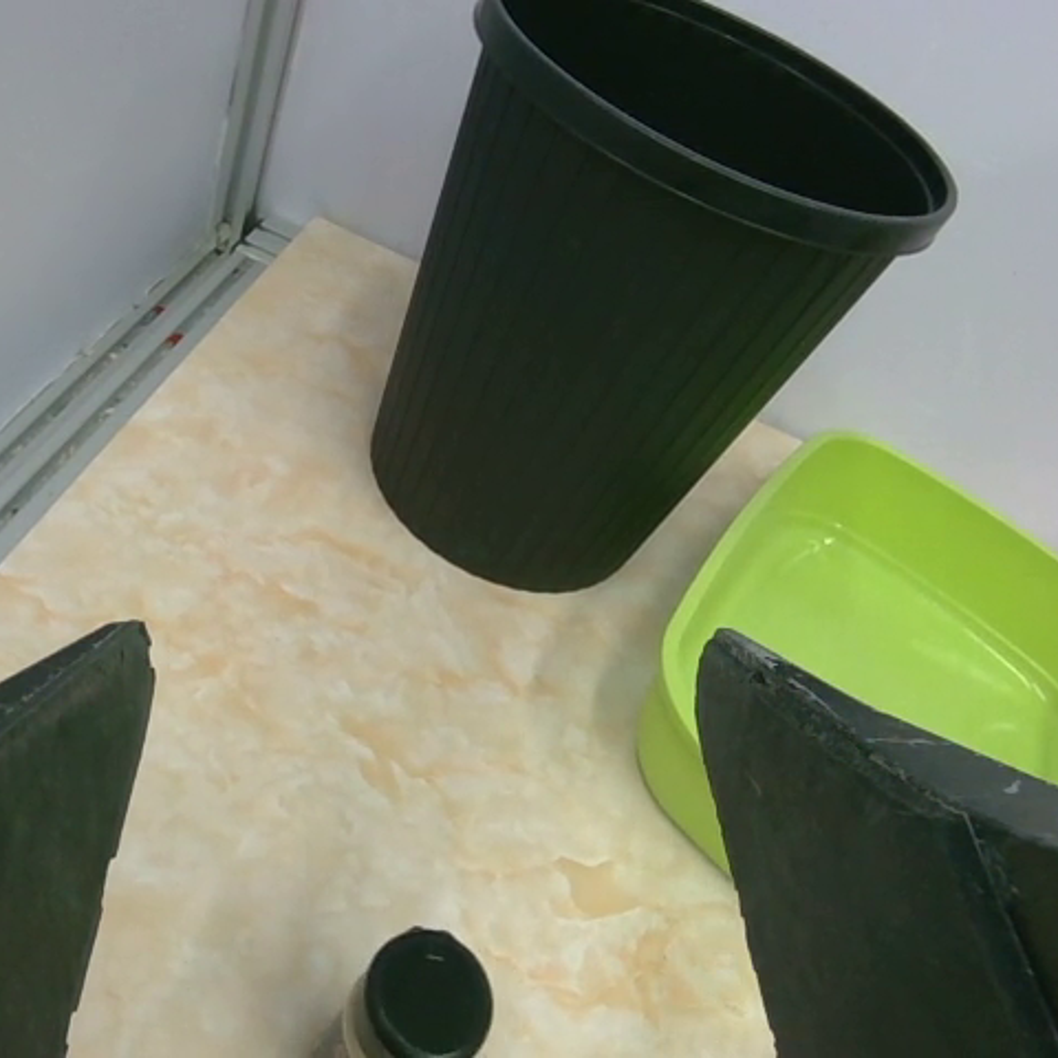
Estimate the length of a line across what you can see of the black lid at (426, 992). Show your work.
Physical span ≈ 3.9 cm
Edges: (364, 992), (490, 992)
Span in the image = 490 - 364 = 126 px
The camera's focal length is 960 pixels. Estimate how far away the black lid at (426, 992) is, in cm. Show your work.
Depth = focal length * physical span / span in the image = 960 * 3.9 / 126 = 29.7 cm
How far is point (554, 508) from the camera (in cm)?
50.8
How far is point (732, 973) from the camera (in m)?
0.439
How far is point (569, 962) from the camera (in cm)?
41.9
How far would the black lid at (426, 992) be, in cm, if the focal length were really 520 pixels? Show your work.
Depth = focal length * physical span / span in the image = 520 * 3.9 / 126 = 16.1 cm
